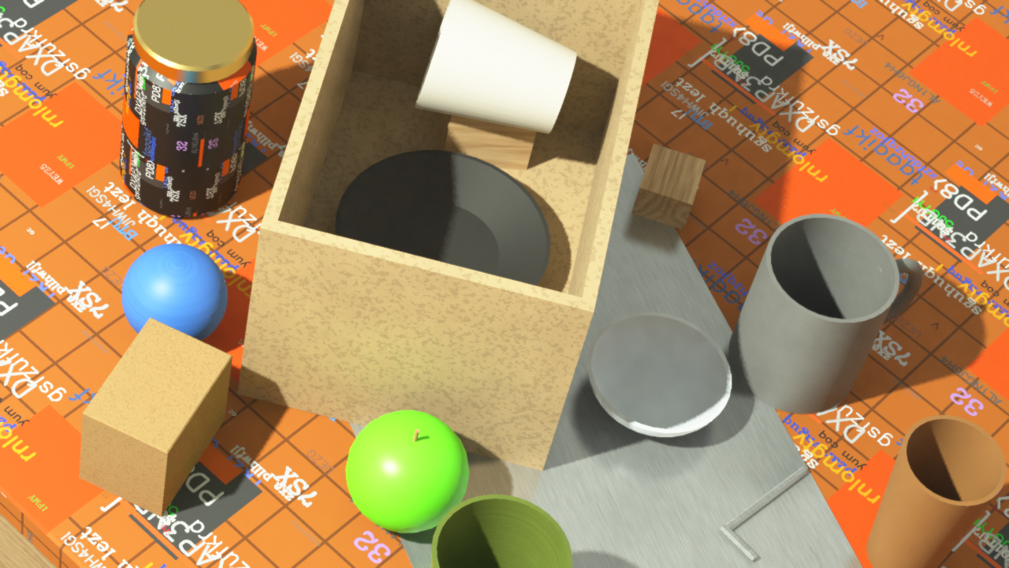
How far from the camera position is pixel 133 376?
1462mm

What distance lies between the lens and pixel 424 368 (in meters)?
1.496

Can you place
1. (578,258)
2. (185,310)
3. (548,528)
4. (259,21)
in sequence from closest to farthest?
(548,528)
(185,310)
(578,258)
(259,21)

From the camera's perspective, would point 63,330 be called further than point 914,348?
No

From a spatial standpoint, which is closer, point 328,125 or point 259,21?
point 328,125

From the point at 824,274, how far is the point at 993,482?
0.693 feet

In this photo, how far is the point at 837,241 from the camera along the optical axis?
63.20 inches

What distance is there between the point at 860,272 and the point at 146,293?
46.6 cm

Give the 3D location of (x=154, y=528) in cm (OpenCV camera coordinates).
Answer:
(-21.2, 14.8, 148.5)

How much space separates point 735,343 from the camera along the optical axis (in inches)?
63.88

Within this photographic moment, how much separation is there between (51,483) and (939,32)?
0.775m

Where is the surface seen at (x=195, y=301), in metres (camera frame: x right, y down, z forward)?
(-0.193, 0.011, 1.522)

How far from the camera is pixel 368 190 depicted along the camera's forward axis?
1642 millimetres

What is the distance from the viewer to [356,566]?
4.895 feet

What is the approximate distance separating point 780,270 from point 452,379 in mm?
258

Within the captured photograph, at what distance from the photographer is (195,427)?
1474 millimetres

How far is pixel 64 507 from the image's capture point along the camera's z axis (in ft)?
4.866
